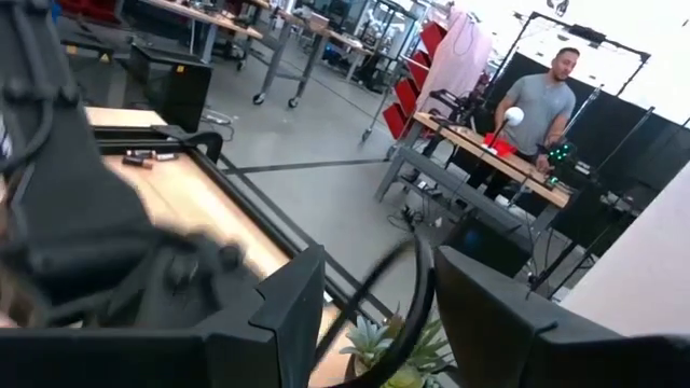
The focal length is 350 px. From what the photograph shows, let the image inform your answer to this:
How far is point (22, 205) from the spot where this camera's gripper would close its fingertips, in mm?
185

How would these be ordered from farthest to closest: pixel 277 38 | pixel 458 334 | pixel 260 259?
pixel 277 38 > pixel 260 259 > pixel 458 334

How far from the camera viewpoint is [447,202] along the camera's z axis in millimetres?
2949

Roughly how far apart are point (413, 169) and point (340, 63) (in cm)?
368.3

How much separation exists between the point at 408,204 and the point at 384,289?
134.3cm

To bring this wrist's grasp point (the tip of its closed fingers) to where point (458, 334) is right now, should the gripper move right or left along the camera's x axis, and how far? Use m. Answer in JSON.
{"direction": "right", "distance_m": 0.017}

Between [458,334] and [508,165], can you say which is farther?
[508,165]

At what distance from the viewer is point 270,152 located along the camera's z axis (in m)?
2.96

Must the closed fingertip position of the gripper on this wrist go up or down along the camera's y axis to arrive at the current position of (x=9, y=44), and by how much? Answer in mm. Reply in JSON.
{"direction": "up", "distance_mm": 106}

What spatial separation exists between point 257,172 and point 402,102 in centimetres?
213.1

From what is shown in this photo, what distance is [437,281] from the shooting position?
0.10 meters

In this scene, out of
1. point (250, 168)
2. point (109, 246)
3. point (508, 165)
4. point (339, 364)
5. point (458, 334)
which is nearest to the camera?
point (458, 334)

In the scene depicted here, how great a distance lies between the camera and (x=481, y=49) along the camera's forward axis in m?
3.70

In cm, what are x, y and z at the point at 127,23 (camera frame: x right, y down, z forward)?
(-184.9, -145.8, 290.9)

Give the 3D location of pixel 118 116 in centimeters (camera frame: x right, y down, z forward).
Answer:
(-47.8, -16.5, 72.1)

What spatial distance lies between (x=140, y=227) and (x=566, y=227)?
9.321ft

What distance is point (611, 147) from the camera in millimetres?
2587

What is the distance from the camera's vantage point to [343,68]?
6174 millimetres

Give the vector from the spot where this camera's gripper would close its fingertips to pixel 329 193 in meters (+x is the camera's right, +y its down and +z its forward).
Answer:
(-0.150, -0.037, 2.702)

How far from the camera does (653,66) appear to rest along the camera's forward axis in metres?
3.03

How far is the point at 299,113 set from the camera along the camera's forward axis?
422.6 cm

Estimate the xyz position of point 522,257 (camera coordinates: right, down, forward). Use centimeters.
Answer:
(113.2, 39.5, 223.4)

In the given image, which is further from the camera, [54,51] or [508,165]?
[508,165]

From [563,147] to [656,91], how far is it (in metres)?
1.43

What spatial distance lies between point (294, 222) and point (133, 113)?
1.55m

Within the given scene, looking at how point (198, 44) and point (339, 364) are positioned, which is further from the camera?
point (198, 44)

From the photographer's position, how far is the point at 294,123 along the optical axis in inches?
152.30
